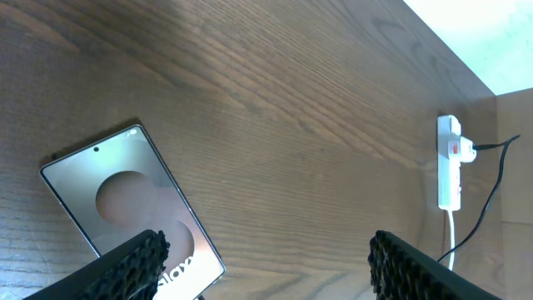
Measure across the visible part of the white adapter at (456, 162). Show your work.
Actual span ~ 19.9 cm
Endpoints: (456, 117), (457, 209)
Span in pixels = sqrt((457 - 456)**2 + (209 - 117)**2) = 92 px
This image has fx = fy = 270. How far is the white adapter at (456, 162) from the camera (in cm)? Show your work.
Depth = focal length * actual span / span in pixels = 270 * 19.9 / 92 = 58.4 cm
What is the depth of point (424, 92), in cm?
58.2
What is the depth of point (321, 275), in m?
0.352
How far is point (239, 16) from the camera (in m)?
0.312
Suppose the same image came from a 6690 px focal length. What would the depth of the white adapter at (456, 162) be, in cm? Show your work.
Depth = focal length * actual span / span in pixels = 6690 * 19.9 / 92 = 1447.1 cm
